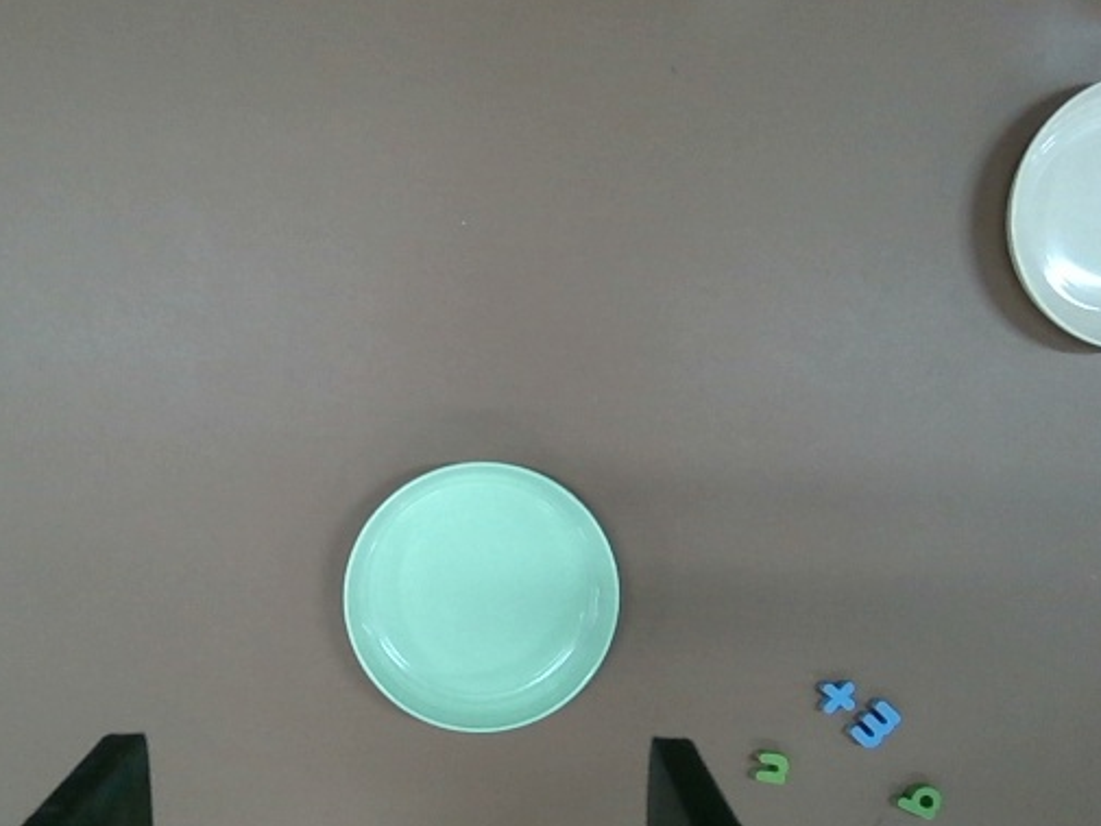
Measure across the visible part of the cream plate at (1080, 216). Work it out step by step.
Actual span ~ 16.9 cm
Edges: (1073, 96), (1073, 336)
Span in the image = 336 - 96 = 240 px
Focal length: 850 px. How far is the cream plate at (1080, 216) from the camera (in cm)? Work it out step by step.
Depth = focal length * actual span / span in the image = 850 * 16.9 / 240 = 59.9 cm
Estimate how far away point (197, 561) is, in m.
0.629
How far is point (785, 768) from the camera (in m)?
0.653
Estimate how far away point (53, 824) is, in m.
0.118
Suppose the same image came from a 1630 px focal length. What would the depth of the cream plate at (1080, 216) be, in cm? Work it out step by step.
Depth = focal length * actual span / span in the image = 1630 * 16.9 / 240 = 114.8 cm
